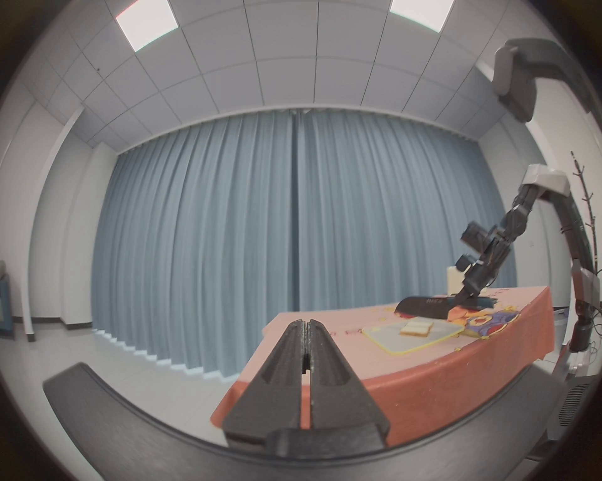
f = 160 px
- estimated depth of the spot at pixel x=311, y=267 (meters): 1.28
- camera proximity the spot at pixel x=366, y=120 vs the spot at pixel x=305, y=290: spot at pixel x=305, y=290
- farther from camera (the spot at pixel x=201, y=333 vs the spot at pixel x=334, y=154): spot at pixel x=334, y=154
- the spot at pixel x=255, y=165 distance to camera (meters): 1.50
